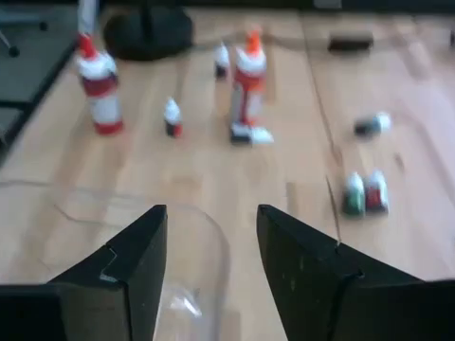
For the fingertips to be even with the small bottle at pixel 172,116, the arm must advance 253 mm.
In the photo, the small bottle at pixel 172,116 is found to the left of the gripper.
